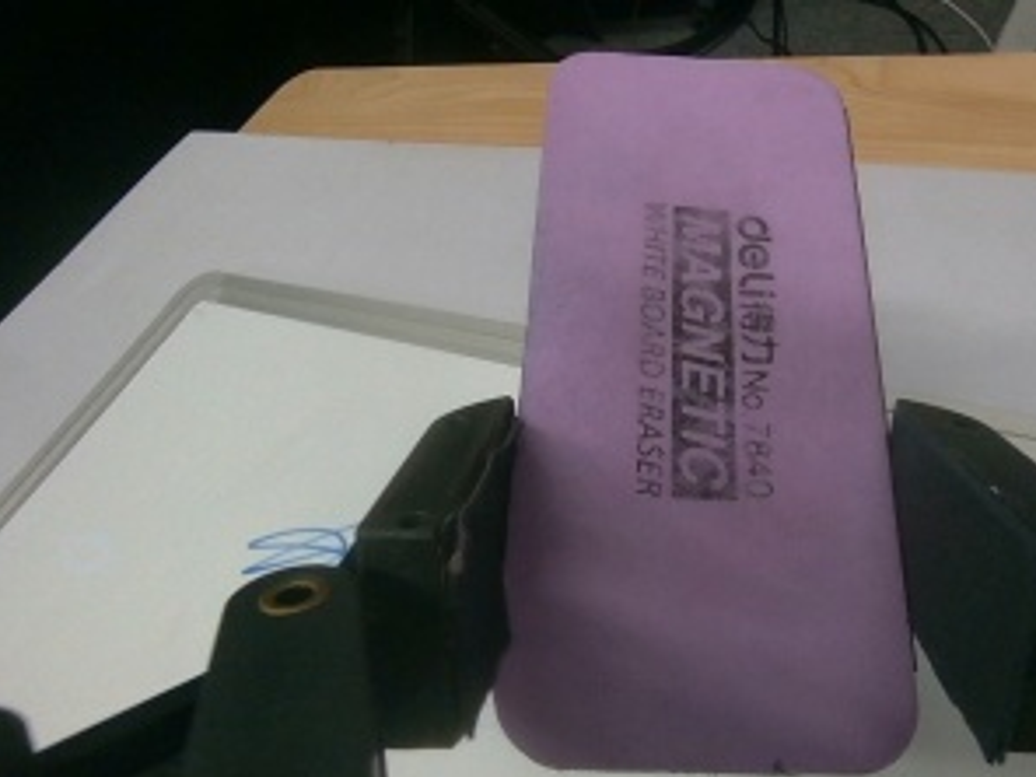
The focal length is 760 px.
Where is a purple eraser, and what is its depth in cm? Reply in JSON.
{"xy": [705, 656], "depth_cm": 8.6}
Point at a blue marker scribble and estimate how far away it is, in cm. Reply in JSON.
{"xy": [299, 547], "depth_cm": 25.9}
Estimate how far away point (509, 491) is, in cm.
9.1
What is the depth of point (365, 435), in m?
0.28
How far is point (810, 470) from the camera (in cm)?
9.3
